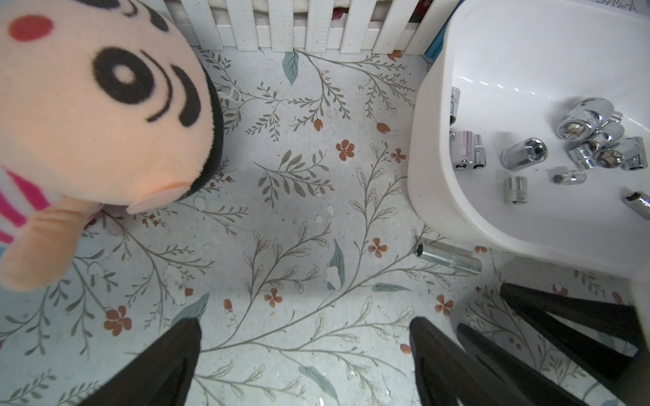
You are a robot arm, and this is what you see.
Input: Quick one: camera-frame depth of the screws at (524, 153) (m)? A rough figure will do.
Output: ~0.18 m
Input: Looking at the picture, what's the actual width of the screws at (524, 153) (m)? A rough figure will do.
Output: ~0.02 m
